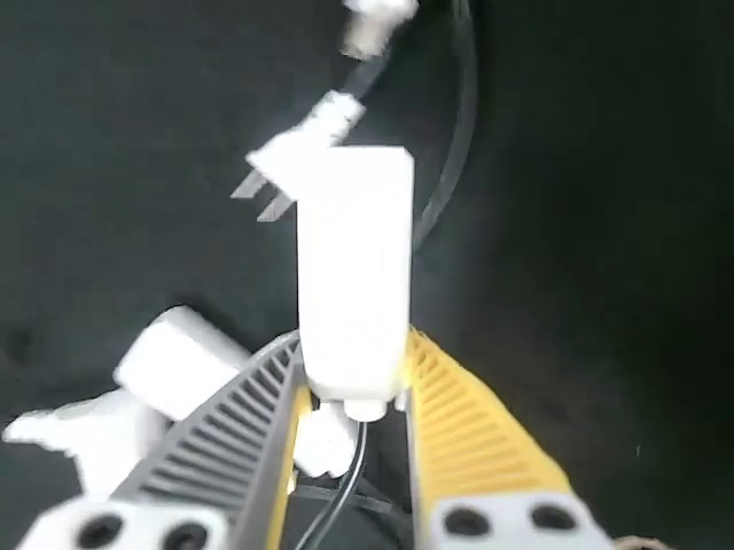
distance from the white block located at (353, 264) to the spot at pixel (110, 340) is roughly 6 inches
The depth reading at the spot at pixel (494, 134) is 7 inches.
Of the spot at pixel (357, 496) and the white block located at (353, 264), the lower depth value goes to the white block located at (353, 264).
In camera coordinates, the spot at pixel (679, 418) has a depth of 8 inches.
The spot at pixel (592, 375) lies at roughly 8 inches from the camera.
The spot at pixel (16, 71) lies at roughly 8 inches from the camera.
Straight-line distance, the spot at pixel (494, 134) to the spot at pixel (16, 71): 7 inches.
